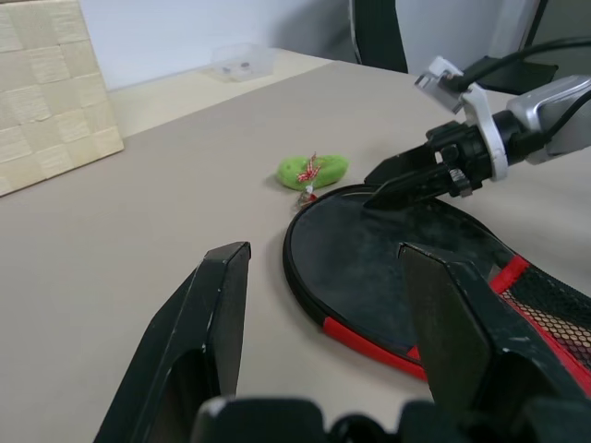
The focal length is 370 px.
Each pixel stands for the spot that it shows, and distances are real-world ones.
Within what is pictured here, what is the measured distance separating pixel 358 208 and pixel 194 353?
296 mm

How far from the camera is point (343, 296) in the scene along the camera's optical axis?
0.842 ft

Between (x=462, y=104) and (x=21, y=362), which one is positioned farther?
(x=462, y=104)

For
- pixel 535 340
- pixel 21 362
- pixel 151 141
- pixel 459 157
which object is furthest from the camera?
pixel 151 141

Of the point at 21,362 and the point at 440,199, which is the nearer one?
the point at 21,362

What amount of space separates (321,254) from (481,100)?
177mm

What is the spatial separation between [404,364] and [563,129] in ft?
0.725

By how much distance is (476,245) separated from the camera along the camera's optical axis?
1.012ft

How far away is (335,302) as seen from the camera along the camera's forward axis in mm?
253

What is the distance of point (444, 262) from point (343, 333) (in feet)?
0.541

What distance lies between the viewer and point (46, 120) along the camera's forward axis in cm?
40.3

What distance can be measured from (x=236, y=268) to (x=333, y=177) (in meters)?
0.323

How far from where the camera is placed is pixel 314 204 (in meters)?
0.342

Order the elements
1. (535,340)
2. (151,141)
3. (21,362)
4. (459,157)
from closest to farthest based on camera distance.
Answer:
(535,340) → (21,362) → (459,157) → (151,141)

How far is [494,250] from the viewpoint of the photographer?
0.987 feet

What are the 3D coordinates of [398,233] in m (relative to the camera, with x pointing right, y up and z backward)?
(0.088, -0.008, -0.320)

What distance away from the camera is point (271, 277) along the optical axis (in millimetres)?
298

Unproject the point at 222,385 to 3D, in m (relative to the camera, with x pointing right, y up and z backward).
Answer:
(-0.014, -0.030, -0.068)

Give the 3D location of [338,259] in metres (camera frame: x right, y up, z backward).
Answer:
(0.032, -0.027, -0.285)

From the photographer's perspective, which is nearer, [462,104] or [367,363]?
[367,363]

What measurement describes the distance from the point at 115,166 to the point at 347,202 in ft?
0.978

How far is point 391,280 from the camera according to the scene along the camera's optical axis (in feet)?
0.904

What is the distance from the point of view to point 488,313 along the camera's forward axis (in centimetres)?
6.7
